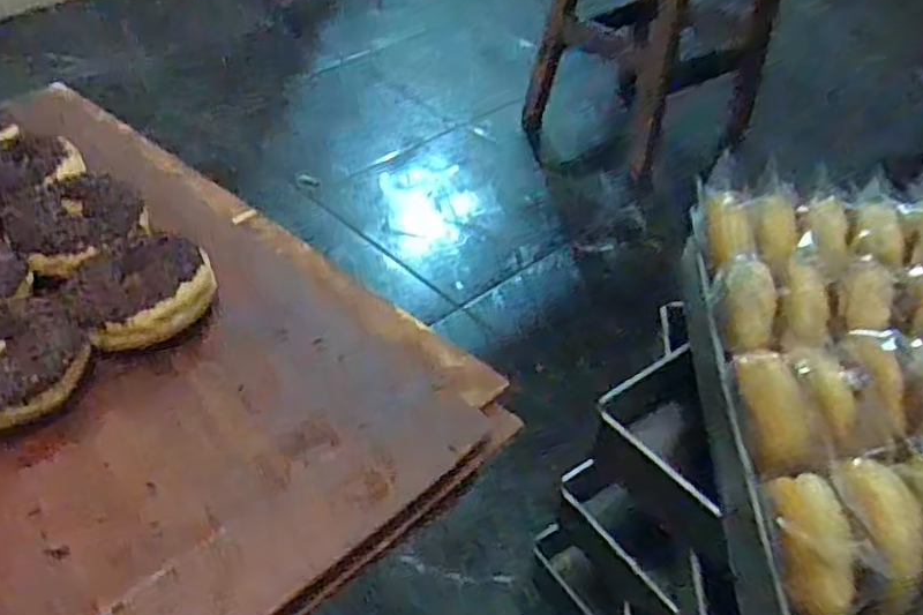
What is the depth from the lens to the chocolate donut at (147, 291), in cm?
46.0
